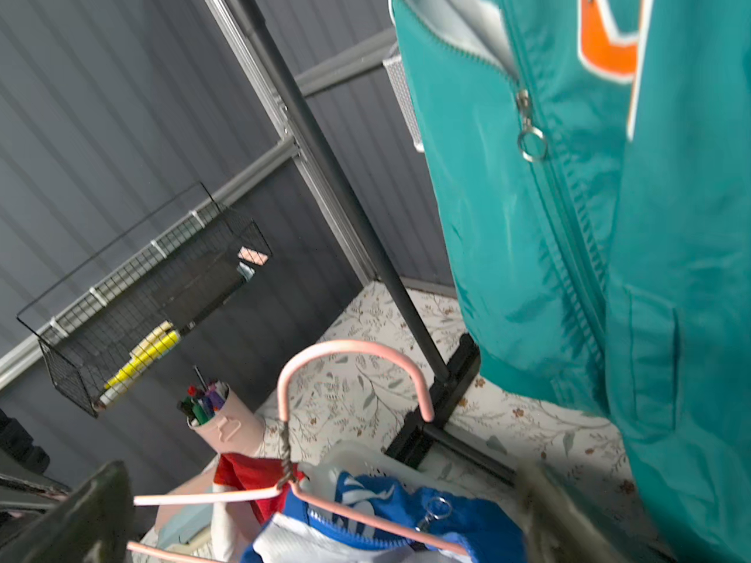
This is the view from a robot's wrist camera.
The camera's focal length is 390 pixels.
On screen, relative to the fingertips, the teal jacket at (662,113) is higher.
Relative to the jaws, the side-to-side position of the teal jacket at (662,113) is 12.4 cm right.
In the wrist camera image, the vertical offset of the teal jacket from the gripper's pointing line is 6.7 cm up.
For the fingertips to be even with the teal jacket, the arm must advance 9.5 cm.
